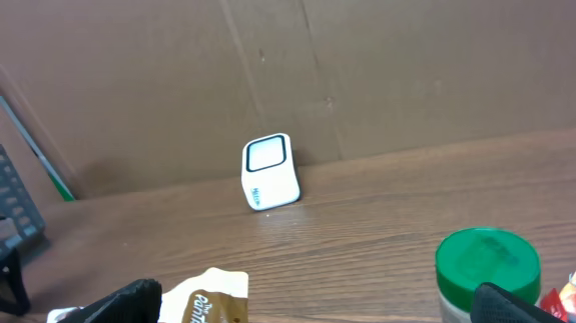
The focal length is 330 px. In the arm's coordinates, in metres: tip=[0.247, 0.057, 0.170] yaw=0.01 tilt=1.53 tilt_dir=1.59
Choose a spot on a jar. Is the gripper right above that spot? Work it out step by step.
Jar: pixel (484, 254)
Spot straight below the gripper: below the picture
Offset right in the picture ~ 0.091 m
Offset up in the picture ~ 0.103 m
Picture right, in the arm's axes = (cos(yaw), sin(yaw)) = (cos(0.01), sin(0.01)) = (1.000, 0.010)
Picture up, in the arm's axes = (-sin(yaw), cos(yaw)) = (-0.010, 1.000)
Move = offset right * picture right + offset up * picture up = 0.091 * (1.000, 0.010) + 0.103 * (-0.010, 1.000) = (0.090, 0.104) m
Target = tip + move = (0.247, 0.057) + (0.090, 0.104) = (0.337, 0.161) m
Distance to move = sqrt(0.090**2 + 0.104**2) = 0.138 m
Lined up (within 0.02 m)? 0.138 >= 0.02, so no
